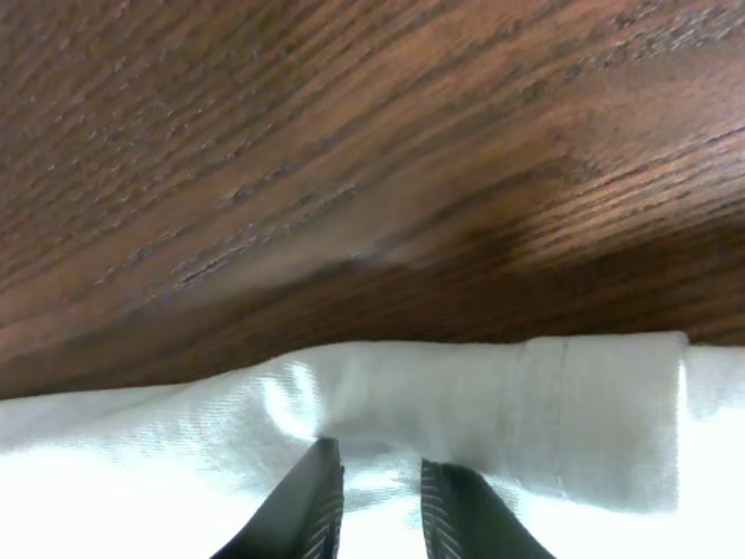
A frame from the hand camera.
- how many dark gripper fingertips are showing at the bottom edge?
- two
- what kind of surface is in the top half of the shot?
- dark brown wood grain
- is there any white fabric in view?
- yes, along the bottom
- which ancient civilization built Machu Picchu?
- the Inca
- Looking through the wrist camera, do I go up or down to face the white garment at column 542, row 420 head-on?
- up
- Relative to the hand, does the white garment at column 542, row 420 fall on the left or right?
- right
